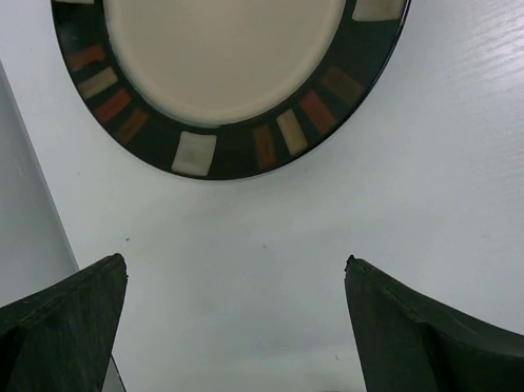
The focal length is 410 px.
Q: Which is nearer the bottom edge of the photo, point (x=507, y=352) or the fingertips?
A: Point (x=507, y=352)
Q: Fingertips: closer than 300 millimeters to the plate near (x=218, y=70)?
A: Yes
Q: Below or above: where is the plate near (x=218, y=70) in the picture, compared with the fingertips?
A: Above
